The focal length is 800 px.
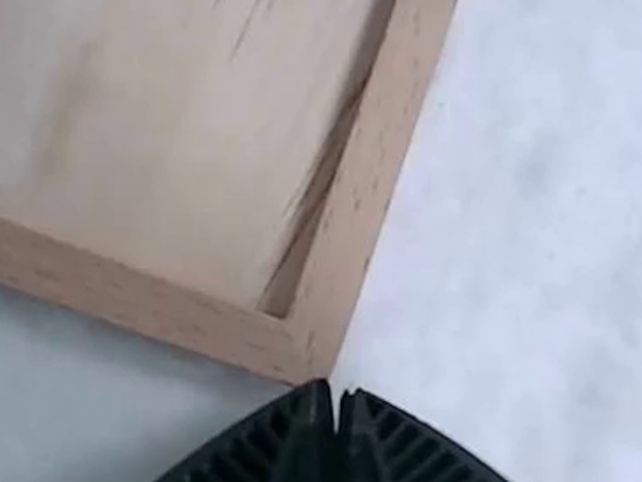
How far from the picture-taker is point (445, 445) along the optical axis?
10.8 cm

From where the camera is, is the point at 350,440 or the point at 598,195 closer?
the point at 350,440

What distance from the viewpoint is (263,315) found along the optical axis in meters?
0.137

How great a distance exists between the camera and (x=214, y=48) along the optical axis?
14.3 cm

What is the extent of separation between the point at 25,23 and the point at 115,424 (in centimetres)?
6.9

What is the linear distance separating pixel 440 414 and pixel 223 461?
4.8 cm

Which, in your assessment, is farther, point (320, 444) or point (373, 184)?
point (373, 184)

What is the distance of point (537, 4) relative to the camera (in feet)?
0.504

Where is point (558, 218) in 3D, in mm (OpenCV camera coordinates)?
(44, -4, 149)

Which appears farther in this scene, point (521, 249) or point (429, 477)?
point (521, 249)

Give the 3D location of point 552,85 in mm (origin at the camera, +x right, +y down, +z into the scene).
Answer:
(44, -29, 152)

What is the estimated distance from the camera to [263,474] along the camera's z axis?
11.0 centimetres

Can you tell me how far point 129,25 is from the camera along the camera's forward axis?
0.468 feet

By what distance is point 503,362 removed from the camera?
144mm

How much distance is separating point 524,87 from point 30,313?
0.097 metres

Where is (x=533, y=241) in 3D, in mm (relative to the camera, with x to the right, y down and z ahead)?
(40, 0, 148)

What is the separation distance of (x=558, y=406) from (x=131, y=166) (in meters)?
0.087

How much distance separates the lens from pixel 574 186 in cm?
15.0

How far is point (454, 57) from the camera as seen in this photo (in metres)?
0.151

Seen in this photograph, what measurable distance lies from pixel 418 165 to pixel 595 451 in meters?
0.062
